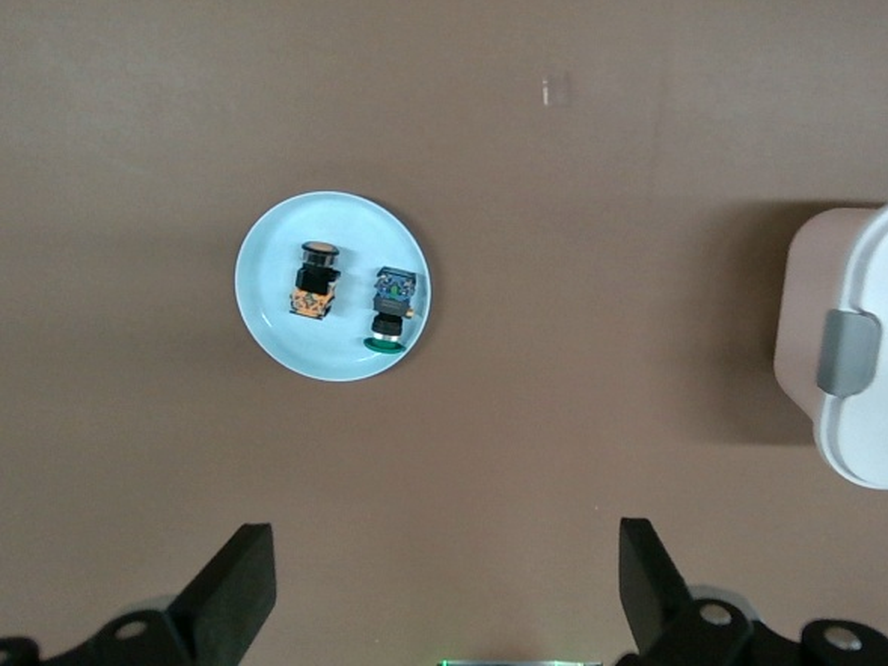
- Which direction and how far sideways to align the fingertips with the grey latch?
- Right by 277 mm
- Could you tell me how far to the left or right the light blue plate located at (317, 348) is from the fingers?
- Left by 160 mm
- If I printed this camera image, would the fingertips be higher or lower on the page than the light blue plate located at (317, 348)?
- Lower
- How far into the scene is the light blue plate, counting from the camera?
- ~584 mm
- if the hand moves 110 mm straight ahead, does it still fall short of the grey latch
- Yes
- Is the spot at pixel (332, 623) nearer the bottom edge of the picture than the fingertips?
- Yes
